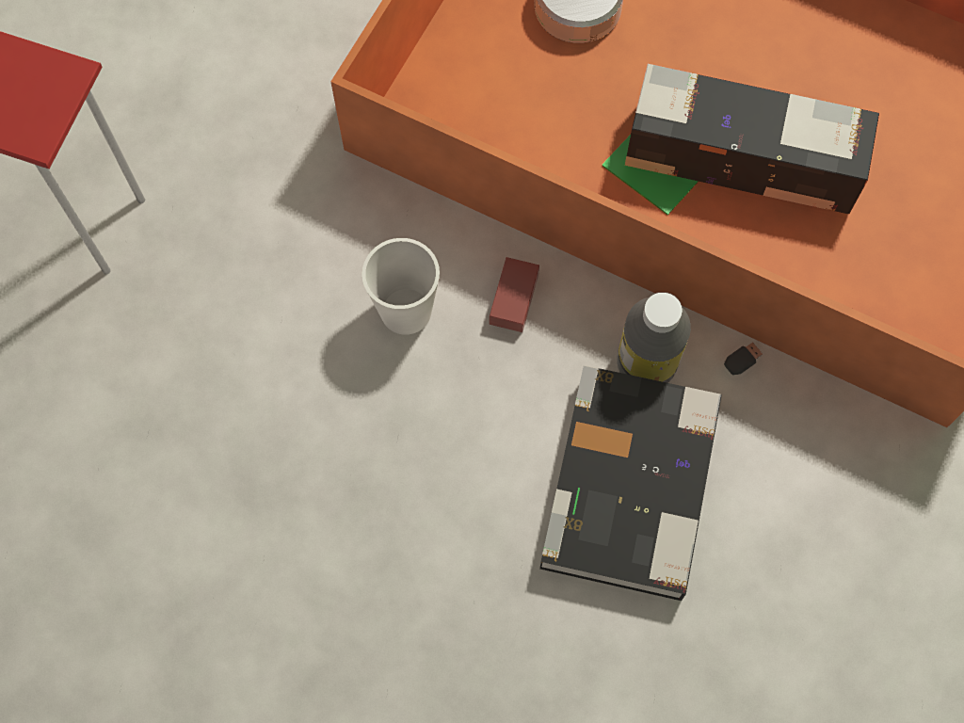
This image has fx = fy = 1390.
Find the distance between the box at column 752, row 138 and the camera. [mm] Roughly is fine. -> I'd say 1228mm.
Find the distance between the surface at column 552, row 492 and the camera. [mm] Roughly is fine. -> I'd say 1192mm.
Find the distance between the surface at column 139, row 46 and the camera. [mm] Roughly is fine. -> I'd say 1348mm.
